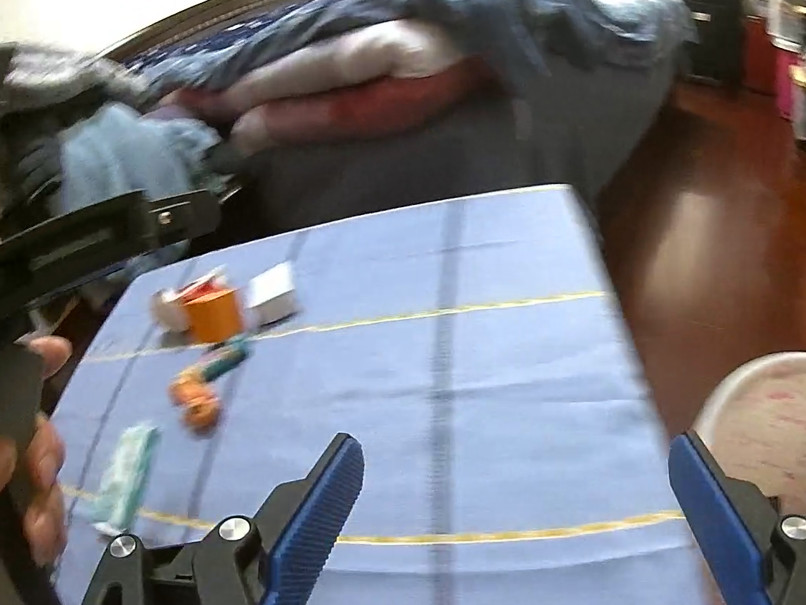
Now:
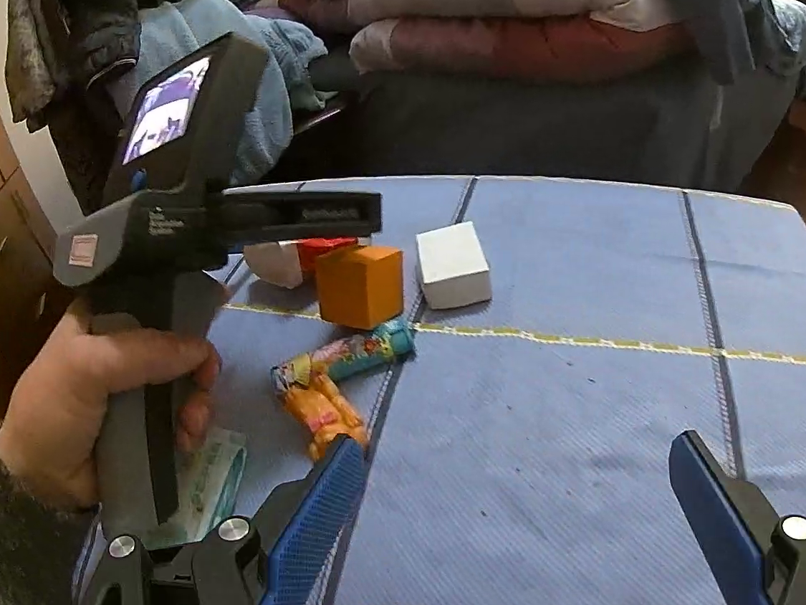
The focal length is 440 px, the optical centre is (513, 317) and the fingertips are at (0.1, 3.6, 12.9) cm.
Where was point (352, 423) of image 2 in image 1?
[209, 396]
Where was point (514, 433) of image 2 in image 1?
[297, 387]
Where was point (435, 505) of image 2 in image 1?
[251, 438]
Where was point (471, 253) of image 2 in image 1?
[281, 281]
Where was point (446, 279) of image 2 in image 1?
[264, 302]
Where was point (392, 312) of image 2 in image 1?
[234, 330]
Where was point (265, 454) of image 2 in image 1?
[167, 429]
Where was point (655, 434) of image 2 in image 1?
[384, 374]
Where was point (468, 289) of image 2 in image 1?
[281, 306]
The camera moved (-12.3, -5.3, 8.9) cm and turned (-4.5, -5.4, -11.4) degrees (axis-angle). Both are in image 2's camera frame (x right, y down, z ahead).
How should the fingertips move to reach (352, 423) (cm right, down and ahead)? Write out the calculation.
Same point in image 1: (209, 396)
Lens distortion: significant, but it mostly cancels in the depth
With the camera's turn undone = (209, 396) rotated by (4.5, 5.4, 11.4) degrees = (262, 304)
Parallax in y = 304 - 423 = -119 px
Pixels from centre = 304 - 317 = -13 px
Depth = (focal length × move down - pixels from centre × move ahead) / parallax = (440 × (-5.3) - (-13) × 8.9) / (-119) = (-2332 - (-115.7)) / (-119) = -2216.3 / (-119) = 18.6 cm
Right of the camera ≈ -7.3 cm
Down from the camera ≈ 4.8 cm
Offset = (right, down, depth) - fingertips = (-7.3, 4.8, 18.6) - (0.1, 3.6, 12.9) = (-7.4, 1.2, 5.7) cm
If I closed now, would that point be between the fingertips? no
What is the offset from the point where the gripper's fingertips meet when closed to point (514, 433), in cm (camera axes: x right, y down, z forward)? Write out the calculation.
Same point in image 1: (297, 387)
Lens distortion: too large to triangulate
Estimated depth ≈ 19.0 cm
Right of the camera = (x - centre x) × depth / focal length = (514 - 513) × 19.0 / 440 = 0.0 cm
Down from the camera = (y - centre y) × depth / focal length = (433 - 317) × 19.0 / 440 = 5.0 cm
Offset = (right, down, depth) - fingertips = (0.0, 5.0, 19.0) - (0.1, 3.6, 12.9) = (-0.1, 1.4, 6.1) cm
If I closed now, would that point be between the fingertips? no
